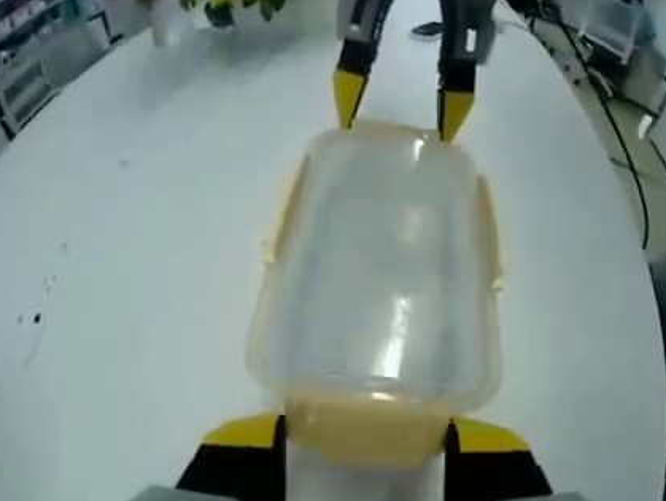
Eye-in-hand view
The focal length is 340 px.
Distance of pixel (301, 267) from the lens? Measure in meters. Roughly is fine.

0.21 metres.

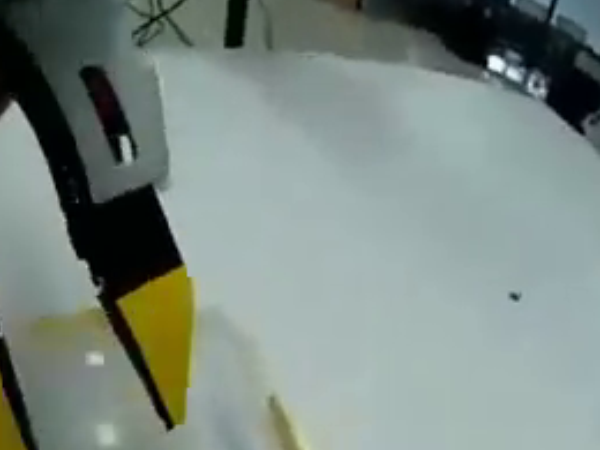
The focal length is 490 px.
Distance of pixel (252, 231) from the lens? Measure in meters. Roughly is fine.

0.35 metres.

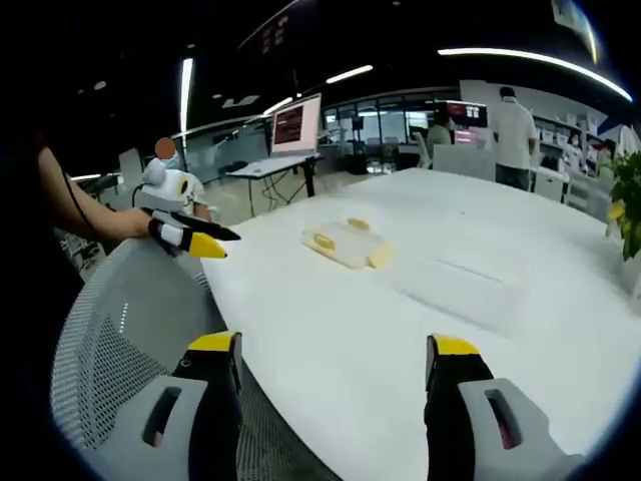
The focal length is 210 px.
Distance of pixel (461, 241) from the lens? Measure in meters. Roughly is fine.

0.38 metres.

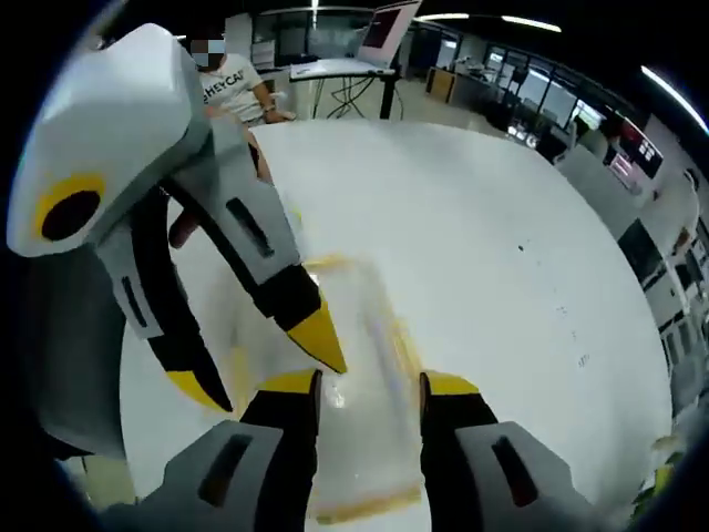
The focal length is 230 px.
Distance of pixel (403, 269) from the lens? Measure in meters. Roughly is fine.

0.27 metres.

